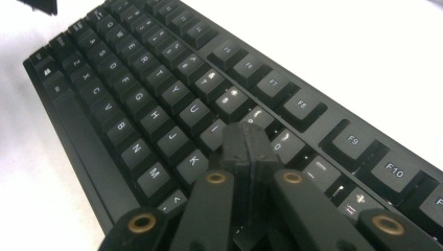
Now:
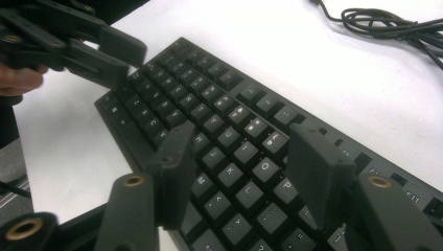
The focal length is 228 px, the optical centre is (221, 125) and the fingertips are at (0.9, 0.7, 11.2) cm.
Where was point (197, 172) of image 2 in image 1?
[152, 160]
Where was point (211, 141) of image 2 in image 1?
[171, 118]
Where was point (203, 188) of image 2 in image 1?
[156, 185]
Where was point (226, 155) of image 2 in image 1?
[190, 138]
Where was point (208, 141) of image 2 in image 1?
[167, 118]
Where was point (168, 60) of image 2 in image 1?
[122, 5]
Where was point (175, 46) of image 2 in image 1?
out of view
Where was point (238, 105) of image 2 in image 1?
[210, 68]
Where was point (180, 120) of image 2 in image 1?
[132, 88]
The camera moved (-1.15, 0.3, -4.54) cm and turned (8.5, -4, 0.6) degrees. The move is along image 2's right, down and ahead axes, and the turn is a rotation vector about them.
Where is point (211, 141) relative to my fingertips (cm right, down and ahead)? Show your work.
In image 1: (171, 118)
Lens distortion: small
With the camera's turn undone = (171, 118) rotated by (-8.5, 4, -0.6) degrees = (187, 152)
Shift in x = 187 − 211 = -24 px
Pixels from centre = 187 − 221 = -34 px
Depth = (focal length × move right − pixels from centre × move ahead) / shift = (228 × (-1.15) − (-34) × (-4.54)) / (-24) = (-262.2 − 154.36) / (-24) = -416.56 / (-24) = 17.4 cm
Right of the camera = (x − centre x) × depth / focal length = (211 − 221) × 17.4 / 228 = -0.8 cm
Down from the camera = (y − centre y) × depth / focal length = (141 − 125) × 17.4 / 228 = 1.2 cm
Offset = (right, down, depth) − fingertips = (-0.8, 1.2, 17.4) − (0.9, 0.7, 11.2) = (-1.7, 0.5, 6.2) cm
Would the fingertips close on that exact spot? no
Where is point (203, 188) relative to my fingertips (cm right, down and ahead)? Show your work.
In image 1: (156, 185)
Lens distortion: small
With the camera's turn undone = (156, 185) rotated by (-8.5, 4, -0.6) degrees = (171, 222)
Shift in y = 222 − 188 = 34 px
Pixels from centre = 222 − 125 = 97 px
Depth = (focal length × move down − pixels from centre × move ahead) / shift = (228 × 0.3 − 97 × (-4.54)) / 34 = (68.4 − (-440.38)) / 34 = 508.78 / 34 = 15.0 cm
Right of the camera = (x − centre x) × depth / focal length = (203 − 221) × 15.0 / 228 = -1.2 cm
Down from the camera = (y − centre y) × depth / focal length = (188 − 125) × 15.0 / 228 = 4.1 cm
Offset = (right, down, depth) − fingertips = (-1.2, 4.1, 15.0) − (0.9, 0.7, 11.2) = (-2.1, 3.4, 3.8) cm
Would the fingertips close on that exact spot? no
